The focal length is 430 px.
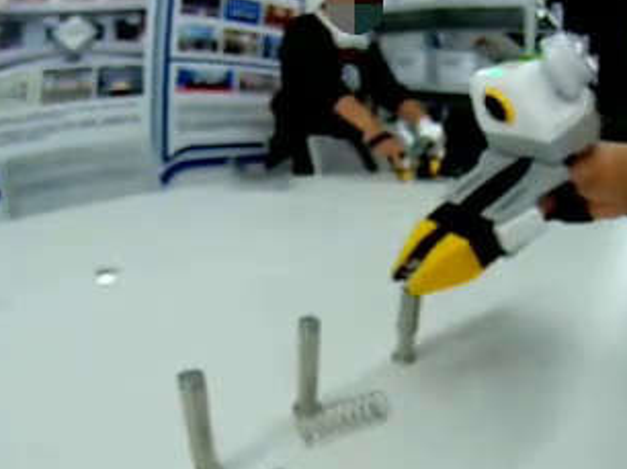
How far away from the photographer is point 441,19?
8.376ft

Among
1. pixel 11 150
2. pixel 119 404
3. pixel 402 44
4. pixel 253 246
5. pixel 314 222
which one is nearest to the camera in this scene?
pixel 119 404

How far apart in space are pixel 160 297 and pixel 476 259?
286mm

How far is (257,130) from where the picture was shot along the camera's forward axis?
8.667 ft

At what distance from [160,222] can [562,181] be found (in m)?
0.65

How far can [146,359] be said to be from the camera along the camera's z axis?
0.934 ft

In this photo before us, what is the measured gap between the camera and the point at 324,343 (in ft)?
1.04

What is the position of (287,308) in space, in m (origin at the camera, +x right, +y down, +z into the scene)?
(-0.023, 0.065, 0.381)

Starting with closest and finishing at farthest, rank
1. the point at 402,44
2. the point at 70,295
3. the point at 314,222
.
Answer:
the point at 70,295
the point at 314,222
the point at 402,44

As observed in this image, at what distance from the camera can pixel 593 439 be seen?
20.3 cm

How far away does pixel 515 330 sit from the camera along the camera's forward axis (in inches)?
13.86

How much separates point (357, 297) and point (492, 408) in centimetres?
19.2

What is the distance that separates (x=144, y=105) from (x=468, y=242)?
2218mm

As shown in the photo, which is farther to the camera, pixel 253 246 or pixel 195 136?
pixel 195 136

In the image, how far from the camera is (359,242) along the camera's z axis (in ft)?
2.03

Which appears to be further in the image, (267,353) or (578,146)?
(267,353)

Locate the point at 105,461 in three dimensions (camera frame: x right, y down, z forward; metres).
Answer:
(-0.109, 0.111, 0.182)

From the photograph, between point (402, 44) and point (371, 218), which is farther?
point (402, 44)

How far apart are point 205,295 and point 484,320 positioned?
0.861 feet

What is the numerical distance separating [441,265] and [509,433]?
110 mm

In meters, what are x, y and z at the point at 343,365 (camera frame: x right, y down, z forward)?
(0.020, 0.089, 0.288)

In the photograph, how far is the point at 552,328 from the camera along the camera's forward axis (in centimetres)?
35.9

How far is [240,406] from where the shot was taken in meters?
0.24
